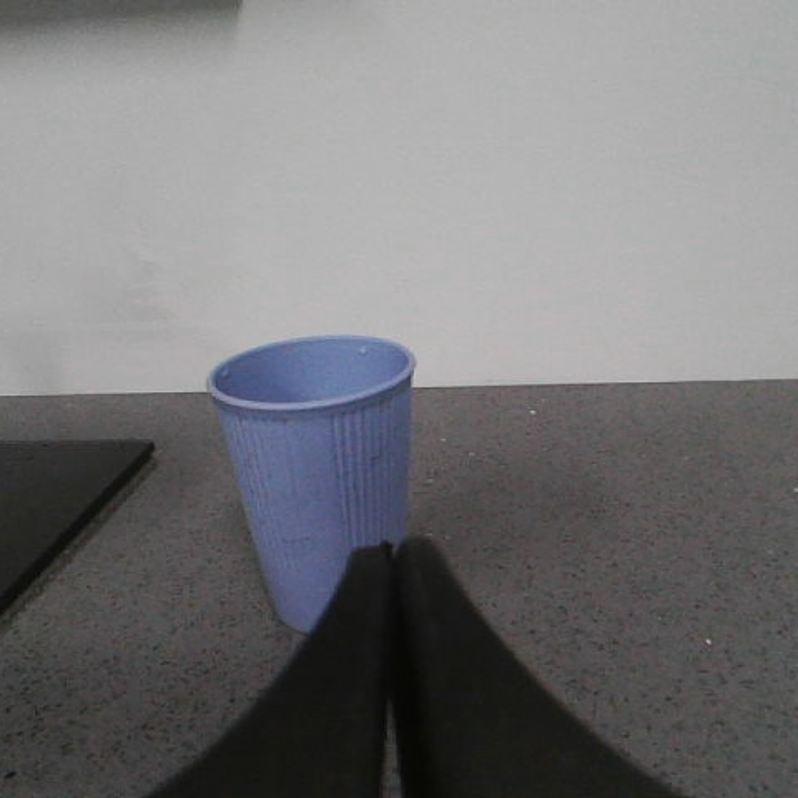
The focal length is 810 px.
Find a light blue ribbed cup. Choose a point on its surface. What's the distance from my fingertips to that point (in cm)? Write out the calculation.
Where the fingertips would meet: at (403, 602), depth ≈ 11.7 cm
Light blue ribbed cup: at (313, 408), depth ≈ 28.8 cm
Forward = object depth - fingertip depth = 28.8 - 11.7 = 17.1 cm
Right of the fingertips ≈ -3.1 cm
Down from the fingertips ≈ -2.2 cm
Total distance = √(forward² + right² + down²) = √(17.1² + (-3.1)² + (-2.2)²) = 17.5 cm
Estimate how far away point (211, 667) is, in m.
0.326
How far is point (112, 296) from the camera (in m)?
0.612
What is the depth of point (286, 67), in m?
0.529
